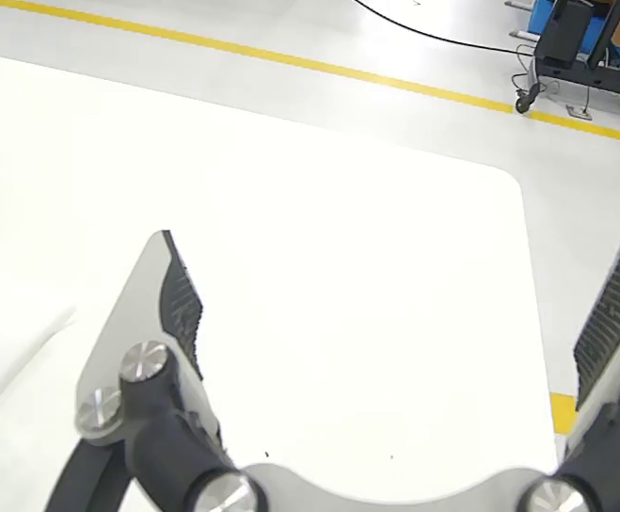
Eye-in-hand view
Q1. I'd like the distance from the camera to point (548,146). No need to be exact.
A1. It's roughly 177 cm from the lens.

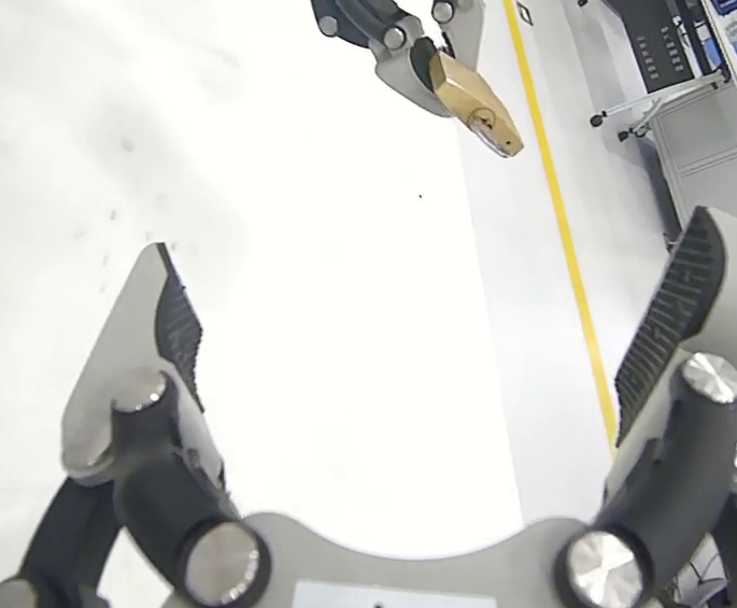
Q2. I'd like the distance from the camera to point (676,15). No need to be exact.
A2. It's roughly 236 cm from the lens.

